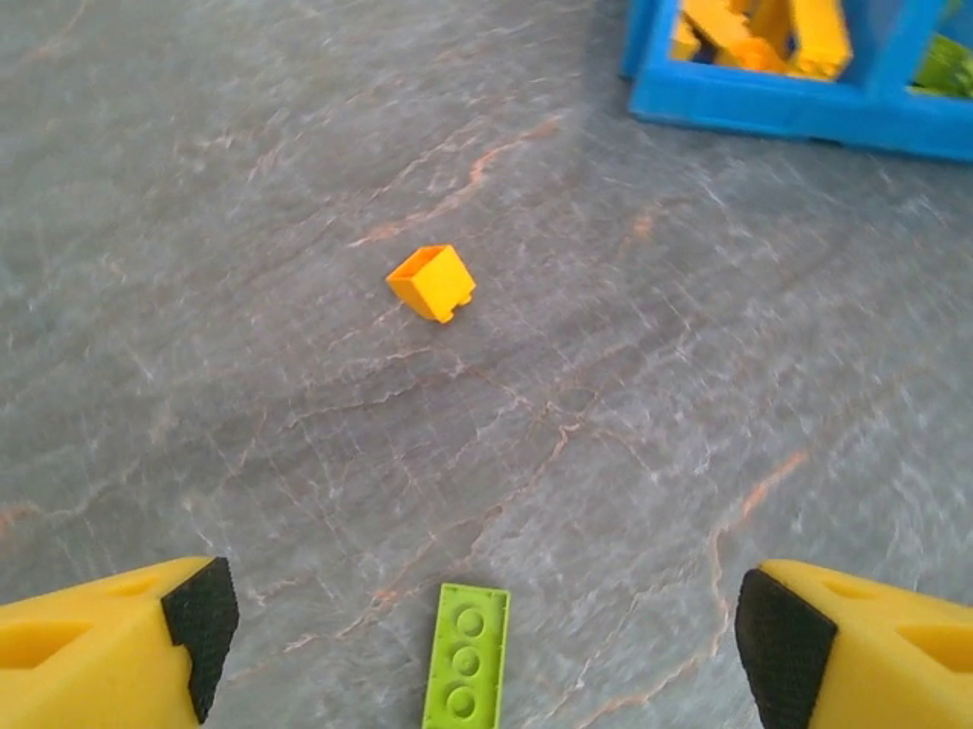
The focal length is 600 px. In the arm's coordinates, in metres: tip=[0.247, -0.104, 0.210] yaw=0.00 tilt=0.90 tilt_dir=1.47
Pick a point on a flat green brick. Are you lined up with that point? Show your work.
Flat green brick: pixel (465, 662)
Spot straight below the gripper: (440, 629)
Error right in the picture ≈ 0.012 m
Error up in the picture ≈ -0.014 m
Picture right, in the arm's axes = (cos(yaw), sin(yaw)) = (cos(0.00), sin(0.00)) = (1.000, 0.000)
Picture up, in the arm's axes = (-sin(yaw), cos(yaw)) = (0.000, 1.000)
Move = error right × picture right + error up × picture up = 0.012 × (1.000, 0.000) + (-0.014) × (0.000, 1.000) = (0.012, -0.014) m
Goal = tip + move = (0.247, -0.104) + (0.012, -0.014) = (0.259, -0.118) m
Length of the move = √(0.012² + (-0.014)²) = 0.018 m
Lined up (within 0.02 m)? 0.018 < 0.02, so yes
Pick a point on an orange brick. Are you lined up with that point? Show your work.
Orange brick: pixel (434, 283)
Spot straight below the gripper: (440, 629)
Error right in the picture ≈ -0.008 m
Error up in the picture ≈ 0.172 m
Picture right, in the arm's axes = (cos(yaw), sin(yaw)) = (cos(0.00), sin(0.00)) = (1.000, 0.000)
Picture up, in the arm's axes = (-sin(yaw), cos(yaw)) = (0.000, 1.000)
Move = error right × picture right + error up × picture up = -0.008 × (1.000, 0.000) + 0.172 × (0.000, 1.000) = (-0.008, 0.172) m
Goal = tip + move = (0.247, -0.104) + (-0.008, 0.172) = (0.239, 0.068) m
Length of the move = √((-0.008)² + 0.172²) = 0.172 m
Lined up (within 0.02 m)? 0.172 ≥ 0.02, so no
